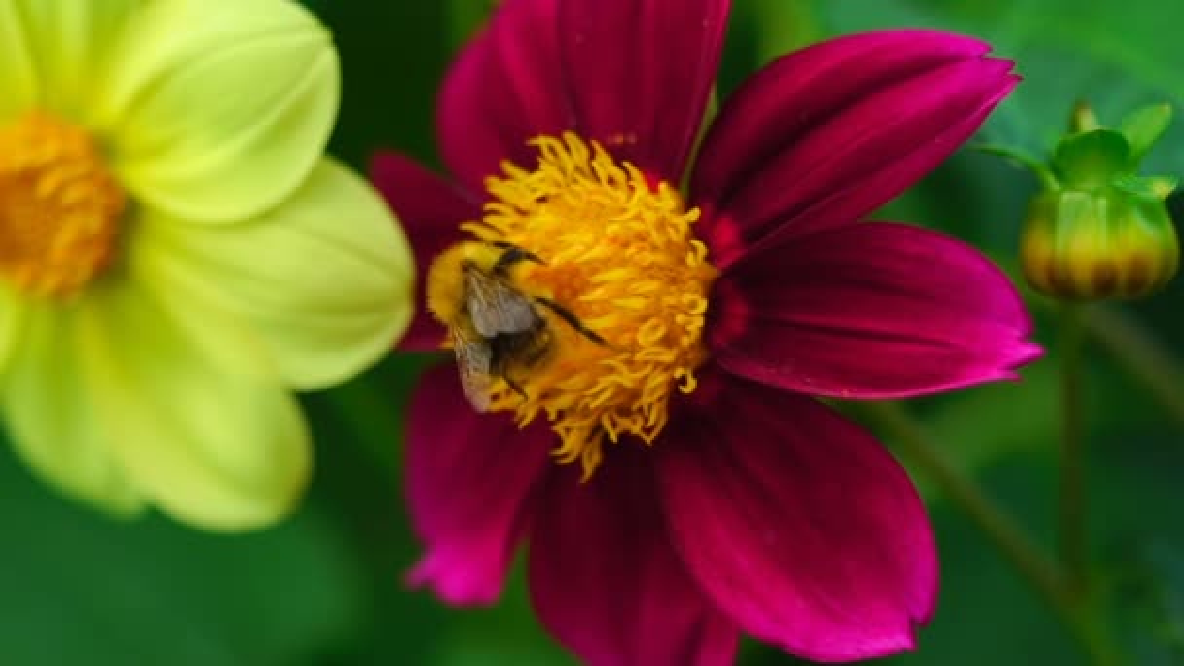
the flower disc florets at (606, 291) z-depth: 24.9 centimetres.
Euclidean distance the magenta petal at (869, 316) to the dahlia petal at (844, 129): 1.5 centimetres.
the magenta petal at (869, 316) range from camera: 23.8 centimetres.
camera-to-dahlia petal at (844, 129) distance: 23.9 centimetres.
